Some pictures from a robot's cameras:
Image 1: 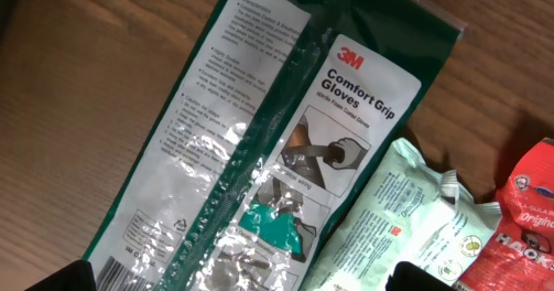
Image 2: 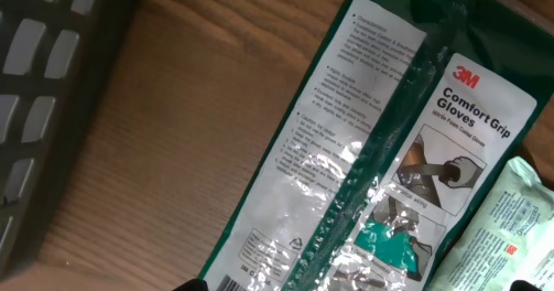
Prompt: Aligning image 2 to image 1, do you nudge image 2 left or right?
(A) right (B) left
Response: (B) left

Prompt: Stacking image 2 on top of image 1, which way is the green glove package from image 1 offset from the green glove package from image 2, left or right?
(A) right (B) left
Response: (B) left

